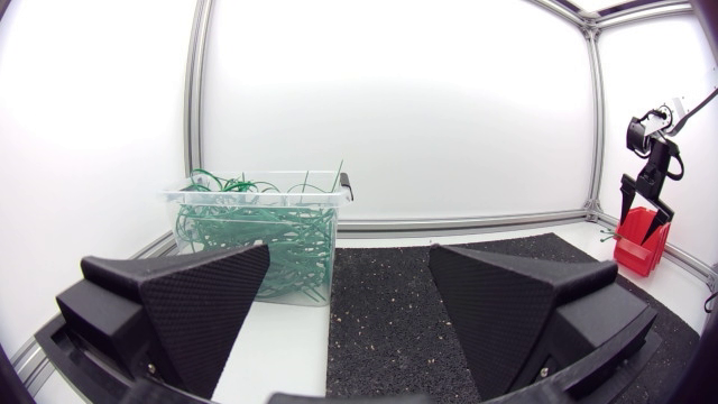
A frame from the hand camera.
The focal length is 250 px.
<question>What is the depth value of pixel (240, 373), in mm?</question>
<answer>199 mm</answer>
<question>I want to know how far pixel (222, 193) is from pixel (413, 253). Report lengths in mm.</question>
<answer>375 mm</answer>
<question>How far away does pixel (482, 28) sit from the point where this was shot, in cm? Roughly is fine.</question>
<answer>55 cm</answer>
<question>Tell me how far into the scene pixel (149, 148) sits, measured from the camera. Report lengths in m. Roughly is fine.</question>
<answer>0.41 m</answer>
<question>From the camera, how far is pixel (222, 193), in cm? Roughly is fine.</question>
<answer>28 cm</answer>
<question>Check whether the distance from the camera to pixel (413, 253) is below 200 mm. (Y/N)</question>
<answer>N</answer>
